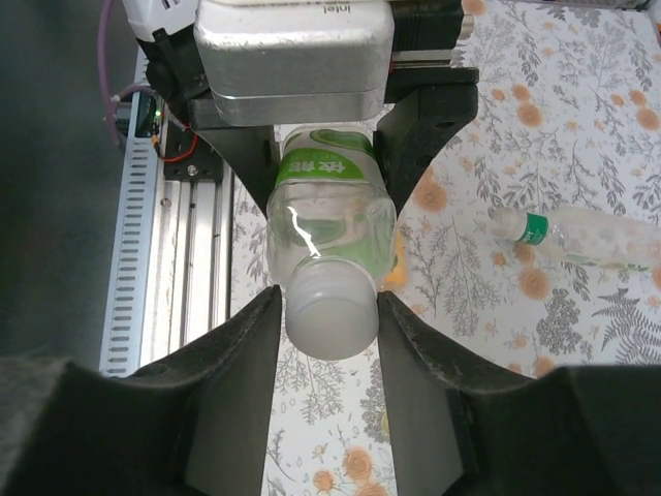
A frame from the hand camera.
Question: How far does the camera sit from the round white plastic screw cap at x=328, y=310?
Answer: Looks like 133 millimetres.

Question: The spot at x=586, y=229 — depth?
Answer: Around 510 millimetres.

Question: Please determine how far apart the green cap at x=534, y=228 and the round white plastic screw cap at x=328, y=310 are.
Answer: ~433 millimetres

Question: Work out how far the green label at x=322, y=163 is from the spot at x=586, y=229.
Answer: Just about 458 millimetres.

Question: how far between the aluminium rail at x=175, y=248 and the spot at x=562, y=94
Answer: Roughly 613 millimetres in a straight line.

Question: distance from the spot at x=432, y=69 to the spot at x=322, y=82?
Answer: Around 66 millimetres, point to point.

Question: What's the additional depth of the aluminium rail at x=175, y=248 compared with the green label at x=322, y=163?
Answer: Roughly 288 millimetres farther from the camera.

